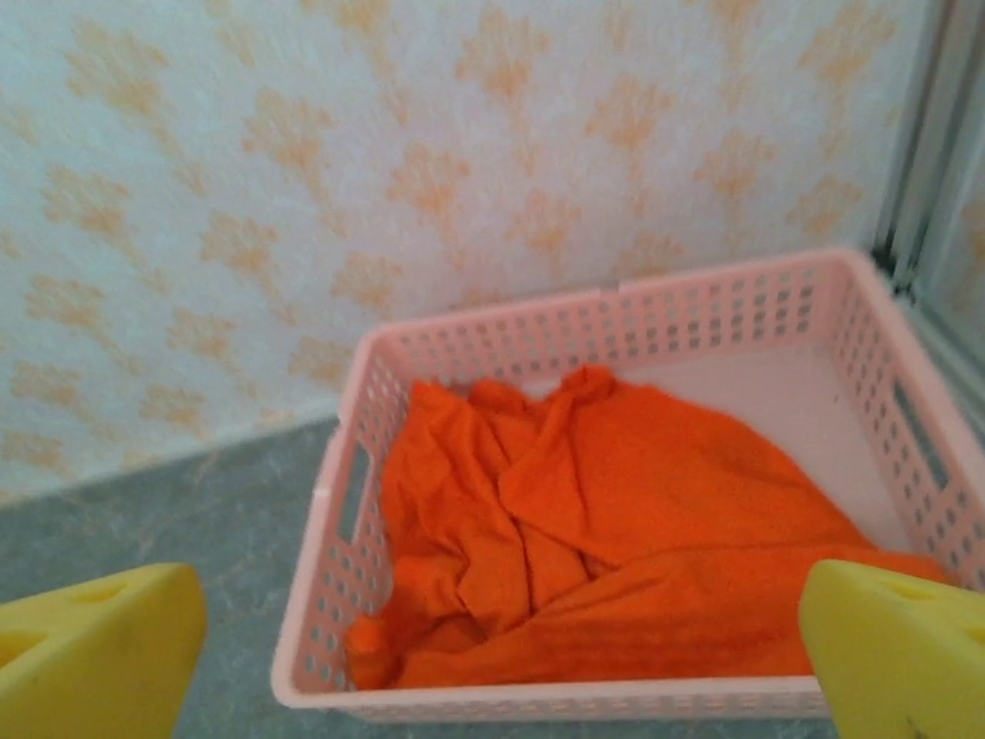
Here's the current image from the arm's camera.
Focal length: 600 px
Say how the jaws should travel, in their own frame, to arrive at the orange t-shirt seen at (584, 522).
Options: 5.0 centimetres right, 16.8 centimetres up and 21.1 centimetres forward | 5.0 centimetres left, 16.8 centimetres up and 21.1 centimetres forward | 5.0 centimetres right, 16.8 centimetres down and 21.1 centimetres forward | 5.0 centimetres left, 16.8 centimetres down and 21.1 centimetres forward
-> 5.0 centimetres right, 16.8 centimetres down and 21.1 centimetres forward
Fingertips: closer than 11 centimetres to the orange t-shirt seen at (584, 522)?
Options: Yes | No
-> No
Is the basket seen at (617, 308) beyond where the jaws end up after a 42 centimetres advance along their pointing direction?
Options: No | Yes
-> No
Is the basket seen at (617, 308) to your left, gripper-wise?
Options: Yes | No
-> No
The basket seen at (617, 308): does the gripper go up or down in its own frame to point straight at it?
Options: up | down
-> down
